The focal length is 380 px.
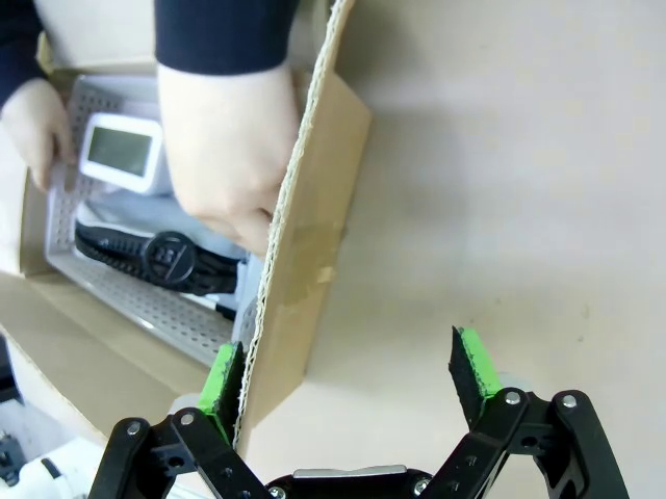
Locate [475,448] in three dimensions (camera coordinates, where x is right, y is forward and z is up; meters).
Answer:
(0.033, 0.077, -0.045)

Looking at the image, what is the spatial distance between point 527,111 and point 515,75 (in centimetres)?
3.2

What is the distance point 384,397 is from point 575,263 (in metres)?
0.20

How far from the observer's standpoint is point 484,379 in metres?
0.11

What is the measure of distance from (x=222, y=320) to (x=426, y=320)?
0.18 metres

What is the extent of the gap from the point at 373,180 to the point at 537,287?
0.16m

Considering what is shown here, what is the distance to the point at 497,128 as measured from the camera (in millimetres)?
266

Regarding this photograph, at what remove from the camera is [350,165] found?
0.28 meters

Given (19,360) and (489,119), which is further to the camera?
(19,360)

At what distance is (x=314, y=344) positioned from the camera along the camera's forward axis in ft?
1.09

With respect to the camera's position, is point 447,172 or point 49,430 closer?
point 447,172

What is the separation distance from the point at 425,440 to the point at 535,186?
0.771 ft

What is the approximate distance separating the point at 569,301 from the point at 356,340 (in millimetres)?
181

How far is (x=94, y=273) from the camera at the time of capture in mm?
353

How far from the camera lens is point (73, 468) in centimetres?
54.8

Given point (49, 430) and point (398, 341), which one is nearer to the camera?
point (398, 341)

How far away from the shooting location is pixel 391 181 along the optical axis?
29.9 cm

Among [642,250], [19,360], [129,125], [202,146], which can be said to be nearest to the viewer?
[202,146]

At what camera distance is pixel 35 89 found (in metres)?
0.28

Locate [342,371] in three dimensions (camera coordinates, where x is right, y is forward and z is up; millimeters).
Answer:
(8, 327, -102)

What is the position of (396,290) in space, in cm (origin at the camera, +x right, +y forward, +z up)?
(5.1, 30.5, -2.7)

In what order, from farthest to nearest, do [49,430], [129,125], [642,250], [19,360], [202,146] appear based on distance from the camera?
[49,430]
[19,360]
[129,125]
[642,250]
[202,146]

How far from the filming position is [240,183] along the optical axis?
206 mm
